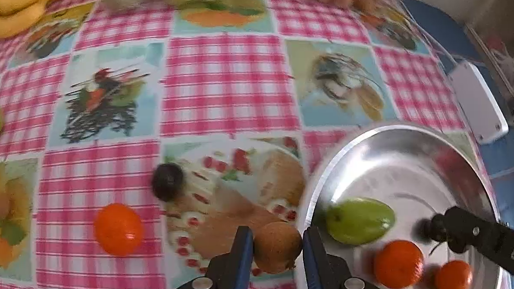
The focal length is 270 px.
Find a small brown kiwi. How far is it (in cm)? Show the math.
Position in the image: (278, 240)
Edges: (277, 221), (277, 273)
Span in the image = 273 - 221 = 52 px
True span ~ 2.5 cm
Depth = focal length * true span / span in the image = 270 * 2.5 / 52 = 13.0 cm
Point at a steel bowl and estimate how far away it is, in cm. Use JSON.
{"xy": [407, 166], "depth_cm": 23.7}
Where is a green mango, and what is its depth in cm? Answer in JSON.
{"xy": [355, 221], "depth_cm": 17.7}
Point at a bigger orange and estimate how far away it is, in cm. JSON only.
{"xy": [117, 225], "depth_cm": 14.6}
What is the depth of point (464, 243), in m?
0.152
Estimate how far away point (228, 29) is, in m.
0.265
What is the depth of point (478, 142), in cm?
28.6
